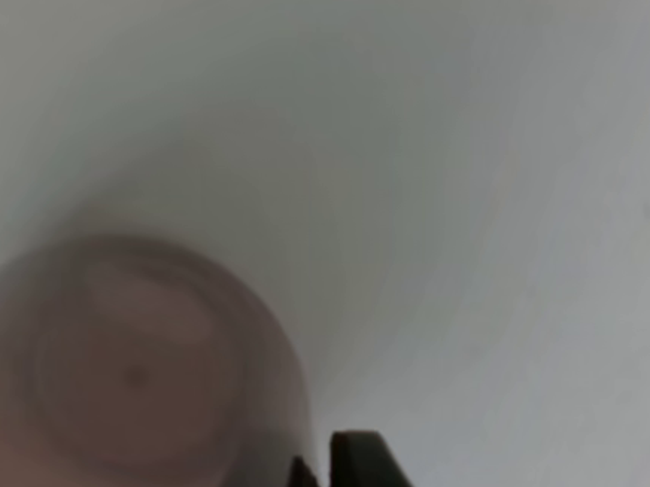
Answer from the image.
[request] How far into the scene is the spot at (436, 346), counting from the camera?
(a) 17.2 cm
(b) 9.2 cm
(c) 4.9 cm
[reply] (a)
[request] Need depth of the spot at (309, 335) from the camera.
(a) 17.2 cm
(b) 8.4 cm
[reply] (a)
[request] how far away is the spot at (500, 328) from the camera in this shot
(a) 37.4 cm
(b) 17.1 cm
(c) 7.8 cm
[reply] (b)
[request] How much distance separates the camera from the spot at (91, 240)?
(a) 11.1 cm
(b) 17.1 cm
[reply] (b)
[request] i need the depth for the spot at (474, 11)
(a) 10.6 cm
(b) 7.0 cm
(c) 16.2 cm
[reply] (c)
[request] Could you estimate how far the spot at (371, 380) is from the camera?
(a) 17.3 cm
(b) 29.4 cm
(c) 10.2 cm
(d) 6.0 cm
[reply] (a)
